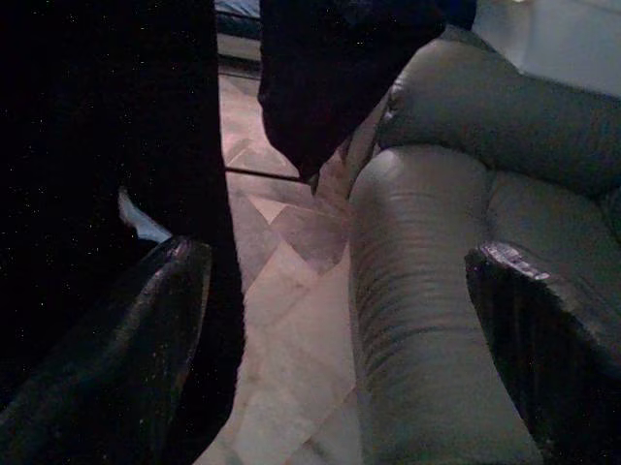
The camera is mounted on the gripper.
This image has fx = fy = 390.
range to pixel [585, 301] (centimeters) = 7
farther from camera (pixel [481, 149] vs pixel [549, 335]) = pixel [481, 149]
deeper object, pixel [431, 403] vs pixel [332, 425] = pixel [332, 425]
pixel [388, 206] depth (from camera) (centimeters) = 61
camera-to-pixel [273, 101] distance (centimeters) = 66
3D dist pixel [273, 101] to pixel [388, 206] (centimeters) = 26
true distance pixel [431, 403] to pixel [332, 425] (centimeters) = 39
